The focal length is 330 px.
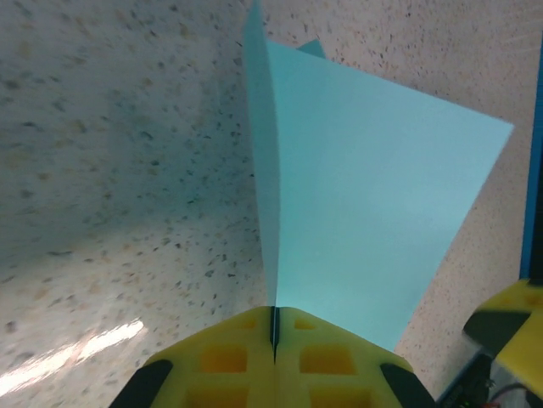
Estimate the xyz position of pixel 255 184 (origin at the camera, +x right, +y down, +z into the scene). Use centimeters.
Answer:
(-0.8, -0.9, 16.0)

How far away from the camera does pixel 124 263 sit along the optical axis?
0.125m

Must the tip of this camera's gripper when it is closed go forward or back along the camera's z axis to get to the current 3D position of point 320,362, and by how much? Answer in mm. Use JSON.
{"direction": "back", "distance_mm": 22}

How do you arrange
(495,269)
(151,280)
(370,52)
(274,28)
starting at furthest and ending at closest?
(495,269) → (370,52) → (274,28) → (151,280)

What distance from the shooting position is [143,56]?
12.0 cm

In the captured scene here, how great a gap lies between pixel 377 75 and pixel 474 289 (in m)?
0.290

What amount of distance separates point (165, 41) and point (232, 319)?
0.342ft

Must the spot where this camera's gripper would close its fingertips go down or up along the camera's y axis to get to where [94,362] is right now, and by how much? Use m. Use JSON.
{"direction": "down", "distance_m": 0.026}

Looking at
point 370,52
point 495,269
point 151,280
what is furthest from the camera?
point 495,269

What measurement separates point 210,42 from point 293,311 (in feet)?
0.366

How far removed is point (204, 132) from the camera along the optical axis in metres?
0.139

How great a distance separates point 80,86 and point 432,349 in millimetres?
352

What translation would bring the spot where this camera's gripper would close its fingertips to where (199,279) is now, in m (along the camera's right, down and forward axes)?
(-0.033, -0.001, 0.054)

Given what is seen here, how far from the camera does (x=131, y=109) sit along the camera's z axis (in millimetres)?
120

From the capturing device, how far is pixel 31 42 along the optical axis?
3.92 inches

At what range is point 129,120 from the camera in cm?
12.0

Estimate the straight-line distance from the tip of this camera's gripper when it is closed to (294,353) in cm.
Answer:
2.7

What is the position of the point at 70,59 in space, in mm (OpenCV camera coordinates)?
(-65, -47, 106)

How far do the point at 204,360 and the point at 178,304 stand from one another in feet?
0.260

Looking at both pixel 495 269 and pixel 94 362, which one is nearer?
pixel 94 362

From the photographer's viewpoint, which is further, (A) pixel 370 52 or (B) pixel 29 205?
(A) pixel 370 52

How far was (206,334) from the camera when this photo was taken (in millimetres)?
73

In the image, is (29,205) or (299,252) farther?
(299,252)

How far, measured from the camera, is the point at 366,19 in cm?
19.5

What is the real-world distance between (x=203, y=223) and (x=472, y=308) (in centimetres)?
36.0

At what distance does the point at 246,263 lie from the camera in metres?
0.162

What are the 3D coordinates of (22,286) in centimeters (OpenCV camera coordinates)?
(-8.1, 2.7, 10.6)
